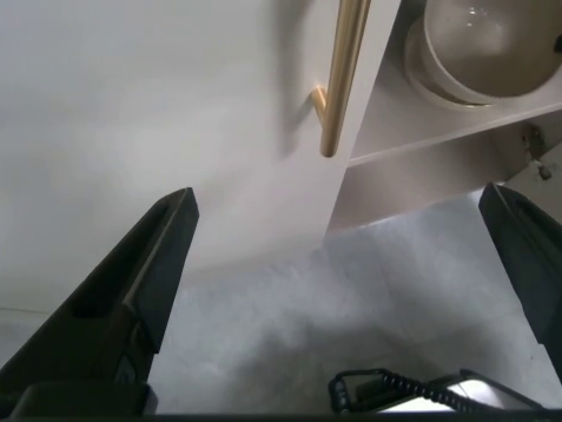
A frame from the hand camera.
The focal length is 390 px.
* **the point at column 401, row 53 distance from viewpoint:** 0.457 metres.
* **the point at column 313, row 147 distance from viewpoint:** 0.312 metres.
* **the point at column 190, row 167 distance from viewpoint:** 0.283 metres.
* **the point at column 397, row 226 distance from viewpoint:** 0.821 metres.
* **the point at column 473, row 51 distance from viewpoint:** 0.436 metres.
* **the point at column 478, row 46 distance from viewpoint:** 0.435 metres.
